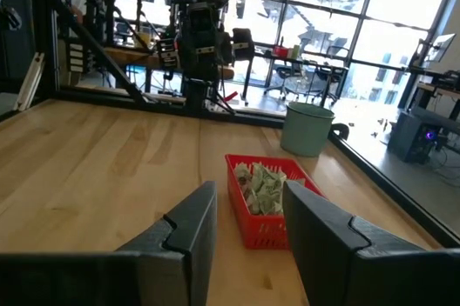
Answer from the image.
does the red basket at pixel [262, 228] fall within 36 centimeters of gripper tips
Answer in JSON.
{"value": true}
